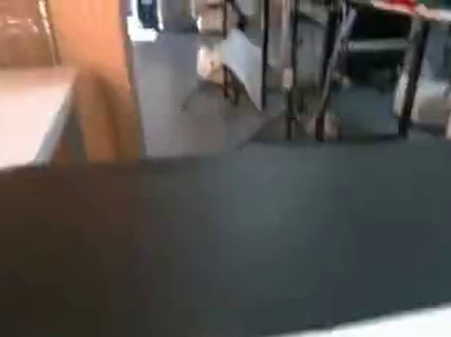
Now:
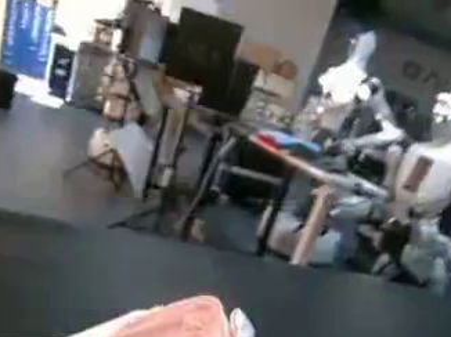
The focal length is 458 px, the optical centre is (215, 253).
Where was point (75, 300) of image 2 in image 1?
[304, 223]
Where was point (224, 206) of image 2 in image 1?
[348, 91]
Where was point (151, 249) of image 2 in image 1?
[343, 157]
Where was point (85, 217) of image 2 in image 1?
[215, 142]
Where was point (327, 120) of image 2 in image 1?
out of view
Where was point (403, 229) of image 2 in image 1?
out of view
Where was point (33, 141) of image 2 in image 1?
[145, 81]
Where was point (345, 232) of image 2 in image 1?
out of view
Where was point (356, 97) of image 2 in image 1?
out of view
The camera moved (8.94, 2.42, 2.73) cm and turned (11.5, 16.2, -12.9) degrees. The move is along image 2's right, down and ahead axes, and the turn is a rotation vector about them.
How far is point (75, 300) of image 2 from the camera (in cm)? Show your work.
Same point in image 1: (304, 223)
Lens distortion: small
Without the rotation = (304, 223) rotated by (-11.5, -16.2, 12.9) degrees = (168, 321)
Parallax in x = 168 - 75 = 93 px
Pixels from centre = 168 - 215 = -47 px
Depth = (focal length * move right - pixels from centre * move ahead) / parallax = (458 * 8.94 - (-47) * 2.73) / 93 = (4094.52 - (-128.31)) / 93 = 4222.83 / 93 = 45.4 cm
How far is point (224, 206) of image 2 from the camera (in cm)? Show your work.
Same point in image 1: (348, 91)
Lens distortion: small
Without the rotation = (348, 91) rotated by (-11.5, -16.2, 12.9) degrees = (233, 210)
Parallax in x = 233 - 224 = 9 px, too small to triangulate
Depth ~ 399.5 cm
